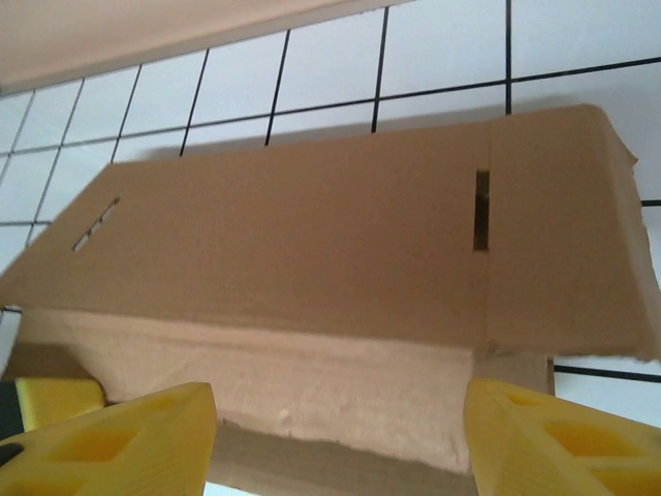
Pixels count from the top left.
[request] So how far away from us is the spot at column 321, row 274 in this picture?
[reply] 8.3 in
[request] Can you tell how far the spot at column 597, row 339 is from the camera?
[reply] 5.8 in
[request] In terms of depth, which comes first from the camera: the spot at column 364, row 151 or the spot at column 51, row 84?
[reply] the spot at column 364, row 151
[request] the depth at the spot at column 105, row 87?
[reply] 19.4 in
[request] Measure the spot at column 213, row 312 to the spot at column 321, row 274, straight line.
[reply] 2.4 in
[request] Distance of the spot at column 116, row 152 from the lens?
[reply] 17.6 in
